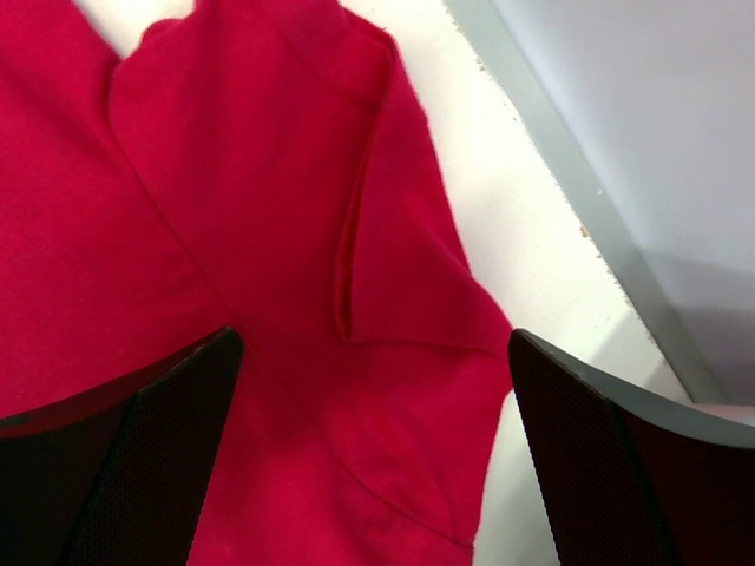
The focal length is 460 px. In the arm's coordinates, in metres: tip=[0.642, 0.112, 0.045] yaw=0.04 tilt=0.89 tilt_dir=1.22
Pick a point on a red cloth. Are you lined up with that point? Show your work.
Red cloth: at (237, 176)
Where the gripper would land, going straight down: (348, 328)
Offset right in the image ≈ -0.038 m
Offset up in the image ≈ 0.052 m
Image right, in the arm's axes = (cos(yaw), sin(yaw)) = (cos(0.04), sin(0.04)) = (0.999, 0.040)
Image up, in the arm's axes = (-sin(yaw), cos(yaw)) = (-0.040, 0.999)
Move = offset right · image right + offset up · image up = -0.038 · (0.999, 0.040) + 0.052 · (-0.040, 0.999) = (-0.040, 0.050) m
New position = tip + move = (0.642, 0.112) + (-0.040, 0.050) = (0.602, 0.162) m
Distance to move = √((-0.040)² + 0.050²) = 0.064 m
Lined up (within 0.02 m)? 0.064 ≥ 0.02, so no
